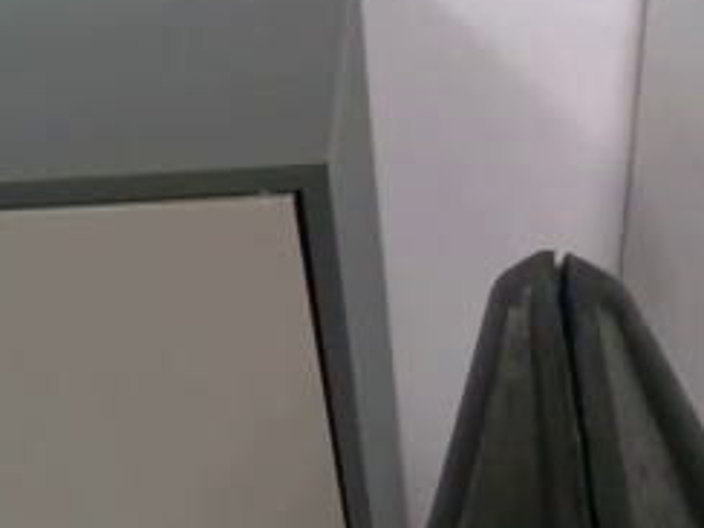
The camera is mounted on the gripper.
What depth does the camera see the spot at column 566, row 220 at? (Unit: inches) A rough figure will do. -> 25
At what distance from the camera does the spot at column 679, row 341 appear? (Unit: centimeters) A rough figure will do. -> 51
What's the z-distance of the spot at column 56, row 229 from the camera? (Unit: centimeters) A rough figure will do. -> 34
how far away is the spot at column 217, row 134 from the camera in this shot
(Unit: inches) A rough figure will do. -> 14
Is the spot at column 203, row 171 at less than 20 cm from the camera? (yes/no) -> no
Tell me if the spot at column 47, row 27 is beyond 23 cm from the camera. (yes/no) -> yes
